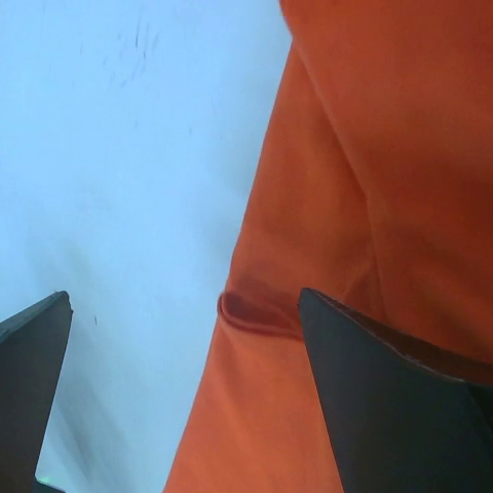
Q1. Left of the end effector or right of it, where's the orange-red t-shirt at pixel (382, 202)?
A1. right

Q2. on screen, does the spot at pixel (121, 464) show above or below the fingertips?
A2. below

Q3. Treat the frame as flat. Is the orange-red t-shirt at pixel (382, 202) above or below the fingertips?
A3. above

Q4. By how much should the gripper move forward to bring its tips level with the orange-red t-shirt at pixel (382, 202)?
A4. 0.8 in

